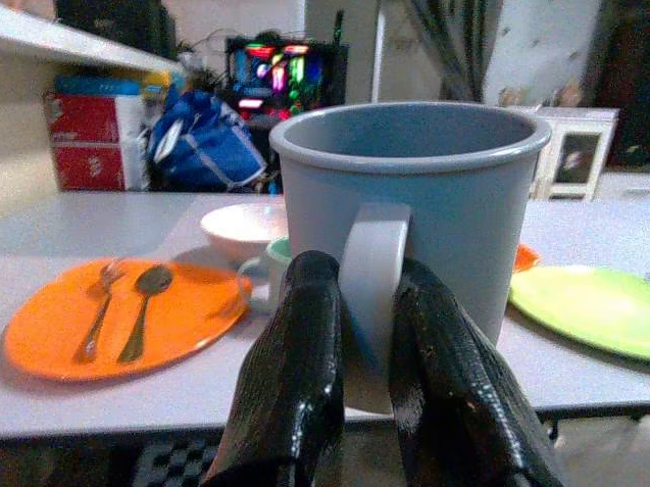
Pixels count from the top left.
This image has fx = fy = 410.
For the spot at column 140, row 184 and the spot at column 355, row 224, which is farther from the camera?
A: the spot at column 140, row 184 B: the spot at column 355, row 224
A: the spot at column 140, row 184
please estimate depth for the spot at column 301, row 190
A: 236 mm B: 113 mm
B: 113 mm
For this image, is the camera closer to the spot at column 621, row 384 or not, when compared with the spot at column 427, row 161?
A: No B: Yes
A: No
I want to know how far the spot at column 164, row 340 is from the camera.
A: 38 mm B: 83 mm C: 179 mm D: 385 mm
D: 385 mm
